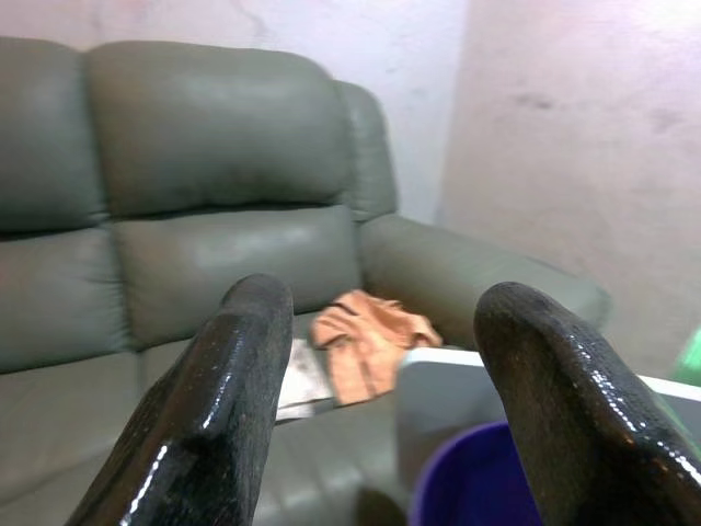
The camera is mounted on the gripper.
> Is the spot at pixel (254, 452) more remote from the camera than the spot at pixel (312, 409)? Yes or no?
No.
> Find the distance between the spot at pixel (334, 147) and the camera. Round it.
Around 102 cm.
> Can you tell if the spot at pixel (300, 110) is closer to the camera than the spot at pixel (35, 242)? Yes or no?
No.
> Give me the range from the camera to the spot at pixel (325, 386). Round it.
Around 75 cm.
> Depth reading at the spot at pixel (306, 446)? Round it.
Around 60 cm.
> The spot at pixel (325, 386) to the spot at pixel (300, 110), how far? Round it.
Around 57 cm.
